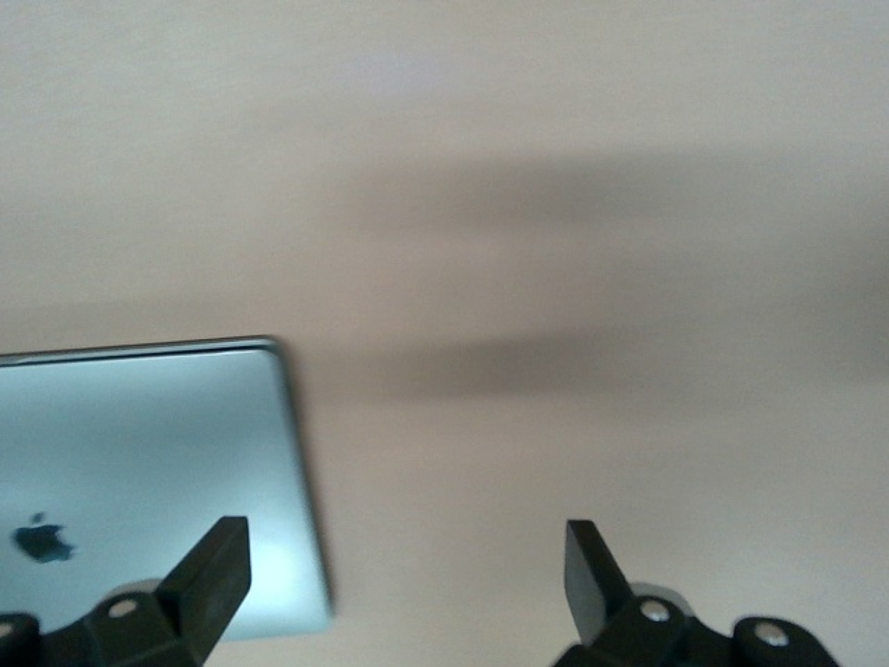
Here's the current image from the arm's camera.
- does the laptop fall within 0.1 meters of gripper tips
True or false?
- false
